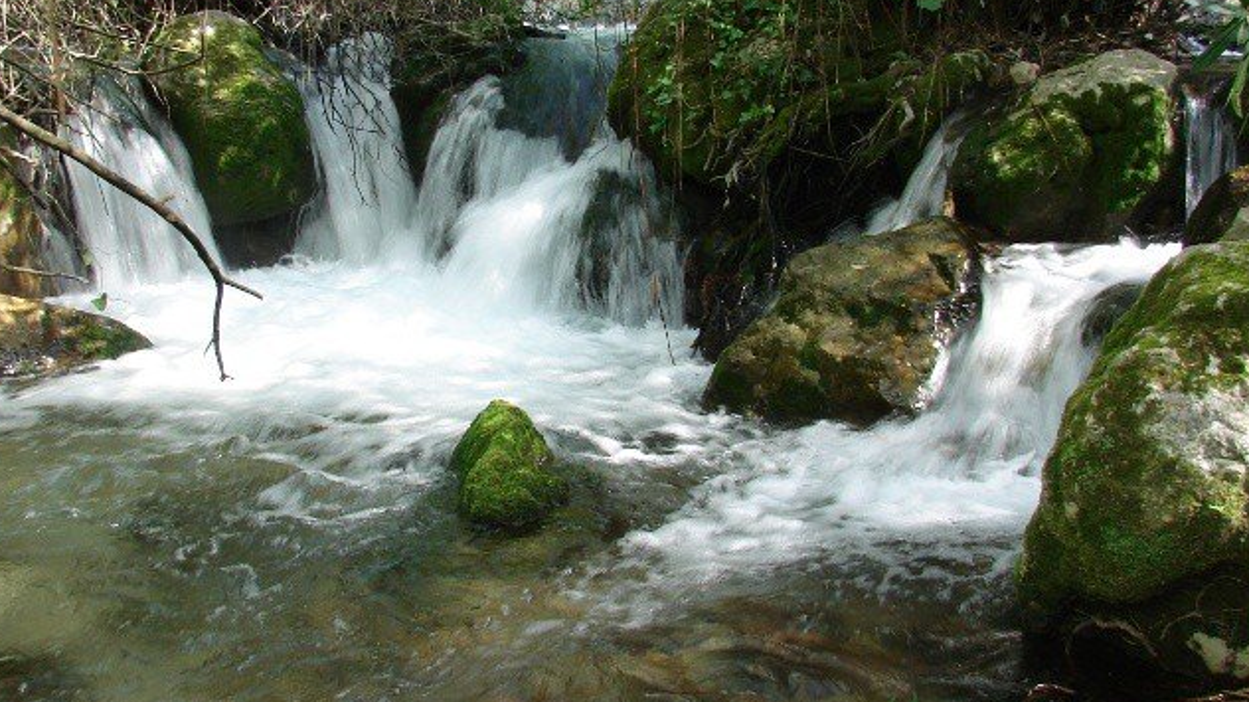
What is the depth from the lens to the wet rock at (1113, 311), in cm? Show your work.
Edge pixels: (1137, 283), (1084, 345)
True size across the line of sight: about 35.4 cm
Apparent size = sqrt((1137 - 1084)^2 + (345 - 283)^2) = 82 px
Focal length: about 1110 px
Depth = focal length * true size / apparent size = 1110 * 35.4 / 82 = 479.2 cm
